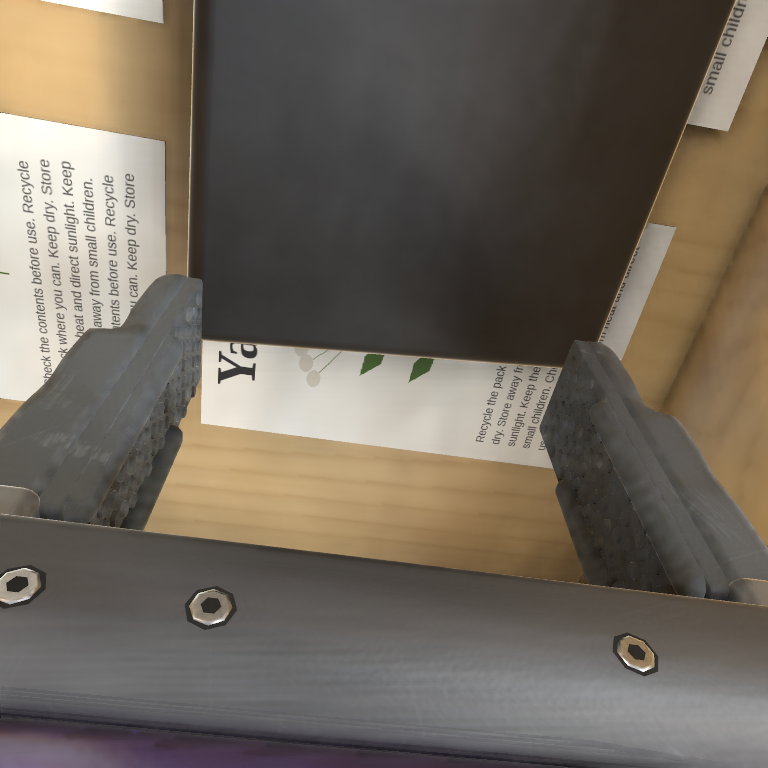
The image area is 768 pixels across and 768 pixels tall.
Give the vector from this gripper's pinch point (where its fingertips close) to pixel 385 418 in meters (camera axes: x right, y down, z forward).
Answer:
(0.001, 0.019, 0.078)

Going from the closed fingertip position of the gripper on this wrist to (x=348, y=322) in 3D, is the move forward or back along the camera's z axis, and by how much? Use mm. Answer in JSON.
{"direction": "forward", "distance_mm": 22}

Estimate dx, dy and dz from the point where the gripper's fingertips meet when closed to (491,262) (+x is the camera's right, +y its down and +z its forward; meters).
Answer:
(0.031, -0.028, 0.020)

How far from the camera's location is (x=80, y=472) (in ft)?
0.277

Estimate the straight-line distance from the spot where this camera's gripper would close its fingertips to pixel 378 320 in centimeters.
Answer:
2.6

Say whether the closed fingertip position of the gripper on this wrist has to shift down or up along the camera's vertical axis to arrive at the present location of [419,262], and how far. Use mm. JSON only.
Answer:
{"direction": "up", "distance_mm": 27}

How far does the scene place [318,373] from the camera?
0.221 meters

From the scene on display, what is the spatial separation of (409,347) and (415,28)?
0.083 m

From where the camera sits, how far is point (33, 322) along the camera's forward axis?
0.688 feet

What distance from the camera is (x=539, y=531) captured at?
10.37 inches

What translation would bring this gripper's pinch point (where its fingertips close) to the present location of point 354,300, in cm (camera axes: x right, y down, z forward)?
(-0.8, -1.7, 1.9)

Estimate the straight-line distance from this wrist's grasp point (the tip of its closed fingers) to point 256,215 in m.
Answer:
0.049

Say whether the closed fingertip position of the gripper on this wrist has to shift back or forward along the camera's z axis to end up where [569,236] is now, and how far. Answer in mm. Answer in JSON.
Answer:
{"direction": "forward", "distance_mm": 20}

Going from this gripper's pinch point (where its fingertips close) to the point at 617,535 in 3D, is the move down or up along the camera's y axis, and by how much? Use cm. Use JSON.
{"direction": "down", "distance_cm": 3.5}

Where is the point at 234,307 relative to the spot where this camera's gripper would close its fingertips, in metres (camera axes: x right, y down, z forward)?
(-0.041, -0.015, 0.014)

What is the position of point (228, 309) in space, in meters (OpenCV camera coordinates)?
(-0.042, -0.020, 0.167)

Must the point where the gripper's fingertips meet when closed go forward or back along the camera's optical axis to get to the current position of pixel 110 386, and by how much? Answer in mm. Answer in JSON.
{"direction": "back", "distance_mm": 53}

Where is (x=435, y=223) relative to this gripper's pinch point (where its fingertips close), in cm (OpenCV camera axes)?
(1.4, -3.7, 1.1)

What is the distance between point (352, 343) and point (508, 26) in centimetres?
8.9

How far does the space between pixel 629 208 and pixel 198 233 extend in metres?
0.118
